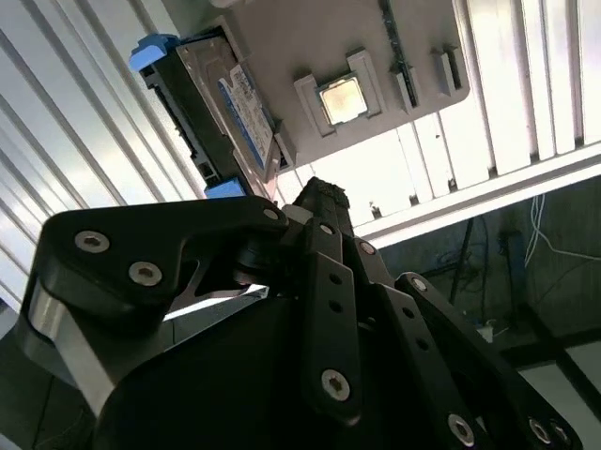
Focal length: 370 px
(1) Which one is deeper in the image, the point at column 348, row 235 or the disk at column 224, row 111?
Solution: the disk at column 224, row 111
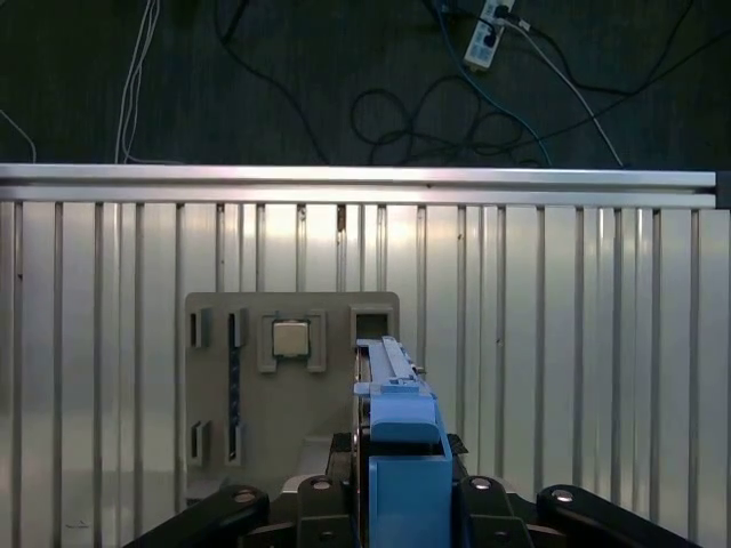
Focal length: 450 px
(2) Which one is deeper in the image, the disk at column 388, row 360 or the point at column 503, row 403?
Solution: the point at column 503, row 403
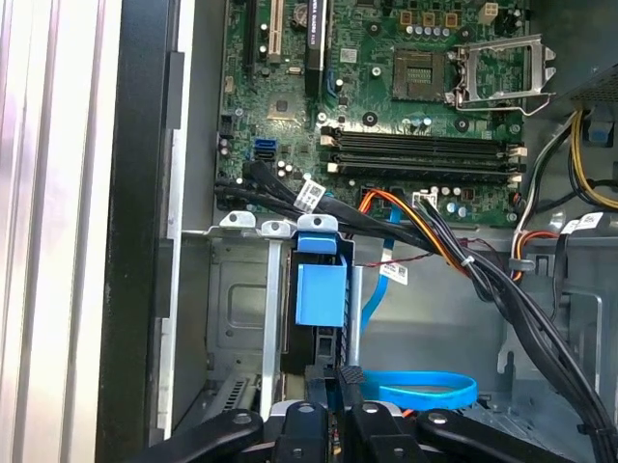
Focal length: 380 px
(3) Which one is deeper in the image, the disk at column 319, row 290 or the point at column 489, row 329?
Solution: the point at column 489, row 329
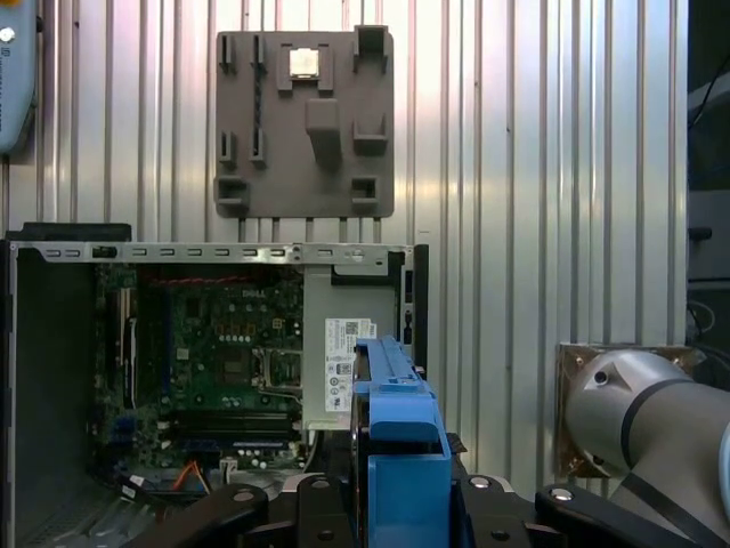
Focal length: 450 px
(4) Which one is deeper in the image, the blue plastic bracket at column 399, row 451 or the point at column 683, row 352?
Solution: the point at column 683, row 352
